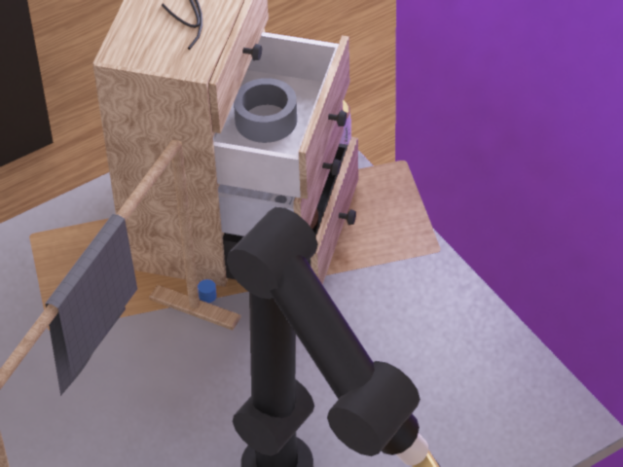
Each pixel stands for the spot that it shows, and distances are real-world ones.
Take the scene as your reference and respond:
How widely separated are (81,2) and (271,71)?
71.57 inches

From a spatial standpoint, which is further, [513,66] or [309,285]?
[513,66]

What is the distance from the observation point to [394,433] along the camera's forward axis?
2.557 metres

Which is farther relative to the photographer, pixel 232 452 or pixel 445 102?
pixel 445 102

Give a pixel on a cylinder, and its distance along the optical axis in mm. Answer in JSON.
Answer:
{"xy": [206, 291], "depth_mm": 3265}

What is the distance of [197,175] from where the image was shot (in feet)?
10.213

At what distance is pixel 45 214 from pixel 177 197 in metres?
0.455

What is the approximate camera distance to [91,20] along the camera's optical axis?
16.264 ft

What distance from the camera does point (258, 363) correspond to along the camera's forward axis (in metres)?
2.789

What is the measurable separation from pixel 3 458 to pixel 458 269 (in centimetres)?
92.6

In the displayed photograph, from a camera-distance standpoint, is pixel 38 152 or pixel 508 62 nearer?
pixel 508 62

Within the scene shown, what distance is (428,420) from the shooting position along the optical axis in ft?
10.183

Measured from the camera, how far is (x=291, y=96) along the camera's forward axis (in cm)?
319.2

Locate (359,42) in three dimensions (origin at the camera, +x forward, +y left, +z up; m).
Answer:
(4.874, -0.121, 0.481)

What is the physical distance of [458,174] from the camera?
3762 millimetres

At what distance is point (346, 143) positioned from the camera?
3.462 metres

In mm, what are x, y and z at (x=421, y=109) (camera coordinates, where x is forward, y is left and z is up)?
(3774, -215, 242)

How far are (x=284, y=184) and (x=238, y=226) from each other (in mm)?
146
